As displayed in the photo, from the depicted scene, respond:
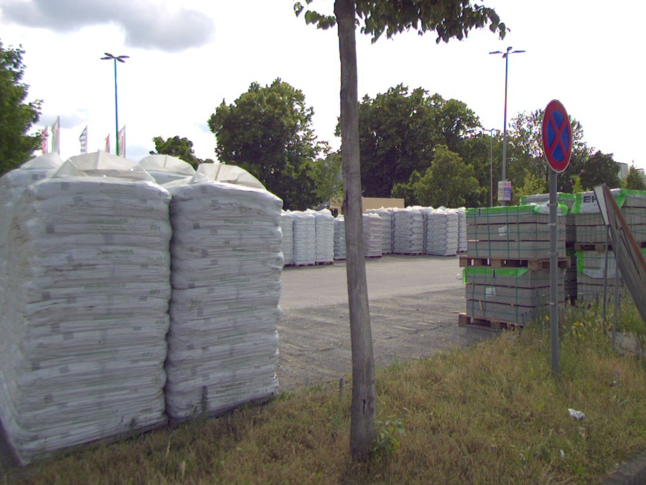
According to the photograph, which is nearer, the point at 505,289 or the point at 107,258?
the point at 107,258

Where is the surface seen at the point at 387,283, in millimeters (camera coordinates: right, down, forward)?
(1643, 995, 13057)

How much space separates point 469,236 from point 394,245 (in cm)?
1751

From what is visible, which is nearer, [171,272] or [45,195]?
[45,195]

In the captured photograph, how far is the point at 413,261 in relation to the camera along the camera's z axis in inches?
787

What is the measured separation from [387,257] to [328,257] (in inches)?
158

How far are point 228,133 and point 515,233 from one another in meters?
62.3

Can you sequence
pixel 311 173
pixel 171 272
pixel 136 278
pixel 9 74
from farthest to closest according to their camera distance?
pixel 311 173, pixel 9 74, pixel 171 272, pixel 136 278

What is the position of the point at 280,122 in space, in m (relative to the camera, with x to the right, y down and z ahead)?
(-5.47, -15.00, 67.27)

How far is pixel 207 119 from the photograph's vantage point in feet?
217

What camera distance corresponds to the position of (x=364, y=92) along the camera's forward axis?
2828 millimetres

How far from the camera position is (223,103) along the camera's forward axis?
75417 millimetres

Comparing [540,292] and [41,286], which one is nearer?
[41,286]

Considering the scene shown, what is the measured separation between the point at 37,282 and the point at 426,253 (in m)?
21.8

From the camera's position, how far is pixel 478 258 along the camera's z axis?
7.22 m

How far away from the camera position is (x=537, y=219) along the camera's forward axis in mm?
6050

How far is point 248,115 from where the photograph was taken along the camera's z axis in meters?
65.3

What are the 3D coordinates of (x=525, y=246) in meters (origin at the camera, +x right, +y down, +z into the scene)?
(2.51, 0.04, 6.27)

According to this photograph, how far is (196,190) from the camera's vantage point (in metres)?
3.53

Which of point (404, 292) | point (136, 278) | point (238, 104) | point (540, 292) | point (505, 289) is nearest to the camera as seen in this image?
point (136, 278)

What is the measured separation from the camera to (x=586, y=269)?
27.2ft

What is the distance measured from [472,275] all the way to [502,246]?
604mm

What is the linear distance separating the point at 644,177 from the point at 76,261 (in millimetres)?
53376
